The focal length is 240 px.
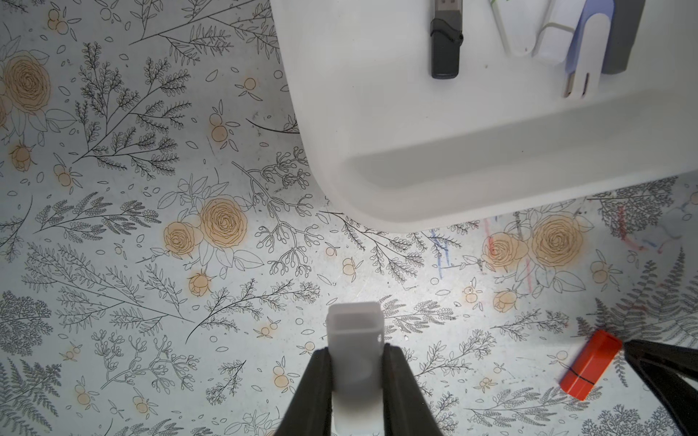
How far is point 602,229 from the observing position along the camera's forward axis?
0.179m

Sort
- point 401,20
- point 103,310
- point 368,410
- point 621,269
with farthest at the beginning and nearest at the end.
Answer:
point 103,310, point 621,269, point 401,20, point 368,410

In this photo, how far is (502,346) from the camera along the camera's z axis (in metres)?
0.198

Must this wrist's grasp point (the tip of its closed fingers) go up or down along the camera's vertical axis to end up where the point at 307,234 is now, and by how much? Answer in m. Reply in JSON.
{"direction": "up", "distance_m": 0.039}

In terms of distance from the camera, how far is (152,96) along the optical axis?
0.184 meters

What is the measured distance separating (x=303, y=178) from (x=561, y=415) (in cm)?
28.2

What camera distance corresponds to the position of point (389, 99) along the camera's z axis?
0.171 m

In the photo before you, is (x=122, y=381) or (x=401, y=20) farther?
(x=122, y=381)

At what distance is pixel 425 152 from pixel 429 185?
0.89 inches

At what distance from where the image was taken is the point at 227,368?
0.216 m

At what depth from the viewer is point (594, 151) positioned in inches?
6.60

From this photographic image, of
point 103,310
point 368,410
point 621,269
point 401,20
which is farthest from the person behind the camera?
point 103,310

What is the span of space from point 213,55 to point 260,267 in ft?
0.500

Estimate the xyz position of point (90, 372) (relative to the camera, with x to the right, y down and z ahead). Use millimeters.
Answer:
(-241, 133, 225)

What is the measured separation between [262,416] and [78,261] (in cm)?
20.3

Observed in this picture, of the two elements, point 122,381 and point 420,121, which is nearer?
point 420,121

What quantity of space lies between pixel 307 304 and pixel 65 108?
23.6 centimetres

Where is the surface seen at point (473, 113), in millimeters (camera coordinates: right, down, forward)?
(84, -67, 169)

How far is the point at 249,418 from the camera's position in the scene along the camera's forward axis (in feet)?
0.729

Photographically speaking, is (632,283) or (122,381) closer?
(632,283)

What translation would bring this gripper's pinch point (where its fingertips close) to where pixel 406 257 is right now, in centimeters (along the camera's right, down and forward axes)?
(4.2, -2.1, 9.6)

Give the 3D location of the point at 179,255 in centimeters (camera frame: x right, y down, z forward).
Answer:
(-14.3, 2.9, 20.3)

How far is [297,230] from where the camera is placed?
0.193m

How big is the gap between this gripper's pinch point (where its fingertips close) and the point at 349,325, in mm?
18

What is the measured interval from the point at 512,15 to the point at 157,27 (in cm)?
24.4

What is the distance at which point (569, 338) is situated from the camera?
19.4cm

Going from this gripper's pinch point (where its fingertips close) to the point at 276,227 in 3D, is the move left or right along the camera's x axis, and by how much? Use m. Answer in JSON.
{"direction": "left", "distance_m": 0.060}
